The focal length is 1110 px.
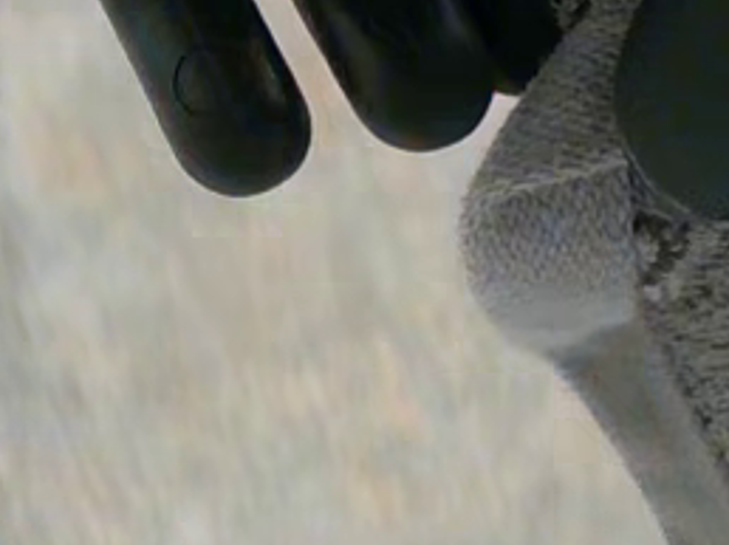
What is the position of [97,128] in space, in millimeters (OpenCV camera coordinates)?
(-159, -89, 701)

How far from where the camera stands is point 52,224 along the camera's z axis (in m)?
0.710

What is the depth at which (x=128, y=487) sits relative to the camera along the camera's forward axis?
28.85 inches

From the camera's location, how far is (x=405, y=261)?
2.350 ft

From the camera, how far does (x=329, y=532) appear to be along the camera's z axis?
0.739m

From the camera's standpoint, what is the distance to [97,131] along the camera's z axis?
2.301 feet

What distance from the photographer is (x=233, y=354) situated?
723mm

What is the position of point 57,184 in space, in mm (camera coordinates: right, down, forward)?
(-181, -55, 706)

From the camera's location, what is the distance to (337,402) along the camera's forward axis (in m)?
0.728

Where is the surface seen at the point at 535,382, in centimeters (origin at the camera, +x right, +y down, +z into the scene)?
(11.3, 7.2, 73.0)

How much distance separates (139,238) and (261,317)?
0.088 meters

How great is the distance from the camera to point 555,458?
0.737 m

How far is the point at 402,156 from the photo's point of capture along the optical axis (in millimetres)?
706
